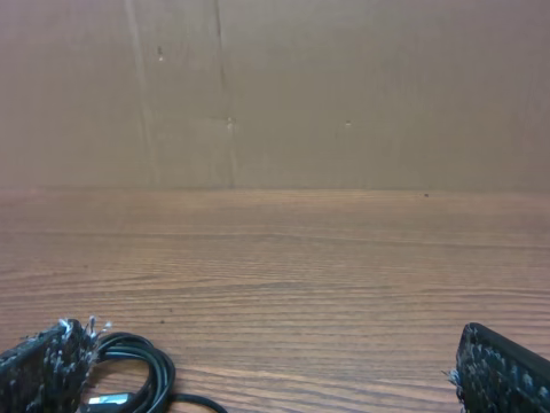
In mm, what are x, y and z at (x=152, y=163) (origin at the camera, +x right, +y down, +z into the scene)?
(-215, -76, 658)

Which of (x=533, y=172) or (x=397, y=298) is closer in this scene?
(x=397, y=298)

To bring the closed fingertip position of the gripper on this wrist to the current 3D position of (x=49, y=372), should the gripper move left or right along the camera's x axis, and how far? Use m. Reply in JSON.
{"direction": "left", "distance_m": 0.047}

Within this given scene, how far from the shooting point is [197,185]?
2.172ft

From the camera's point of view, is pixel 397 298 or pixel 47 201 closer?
pixel 397 298

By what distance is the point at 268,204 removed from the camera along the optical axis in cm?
58.5

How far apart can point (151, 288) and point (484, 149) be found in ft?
1.693

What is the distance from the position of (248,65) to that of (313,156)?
174 millimetres

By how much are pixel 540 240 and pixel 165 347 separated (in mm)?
449

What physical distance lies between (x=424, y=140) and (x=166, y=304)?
17.42 inches

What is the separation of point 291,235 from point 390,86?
0.270 m

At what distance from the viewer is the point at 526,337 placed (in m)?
0.320

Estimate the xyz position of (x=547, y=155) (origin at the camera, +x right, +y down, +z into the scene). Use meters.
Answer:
(0.415, -0.078, 0.557)

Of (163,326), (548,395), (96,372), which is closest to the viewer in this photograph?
(548,395)

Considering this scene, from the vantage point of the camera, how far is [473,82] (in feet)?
1.745

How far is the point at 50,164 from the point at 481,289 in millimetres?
718

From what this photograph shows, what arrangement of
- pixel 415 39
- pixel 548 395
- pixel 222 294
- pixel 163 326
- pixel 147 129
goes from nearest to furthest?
pixel 548 395 → pixel 163 326 → pixel 222 294 → pixel 415 39 → pixel 147 129

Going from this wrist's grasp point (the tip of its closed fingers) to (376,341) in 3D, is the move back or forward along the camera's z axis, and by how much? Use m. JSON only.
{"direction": "forward", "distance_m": 0.233}

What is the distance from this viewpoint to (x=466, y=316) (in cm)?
34.7

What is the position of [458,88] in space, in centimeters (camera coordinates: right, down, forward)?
(27.0, -17.2, 53.8)

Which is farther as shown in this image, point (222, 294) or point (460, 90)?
point (460, 90)

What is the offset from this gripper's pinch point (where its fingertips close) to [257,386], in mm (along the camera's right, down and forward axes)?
(-15, 108, 200)

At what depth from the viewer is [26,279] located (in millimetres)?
443

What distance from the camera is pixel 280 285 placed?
406 millimetres

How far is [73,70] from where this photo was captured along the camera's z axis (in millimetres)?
610

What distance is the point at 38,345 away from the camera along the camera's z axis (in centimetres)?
7.6

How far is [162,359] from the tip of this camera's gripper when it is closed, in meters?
0.239
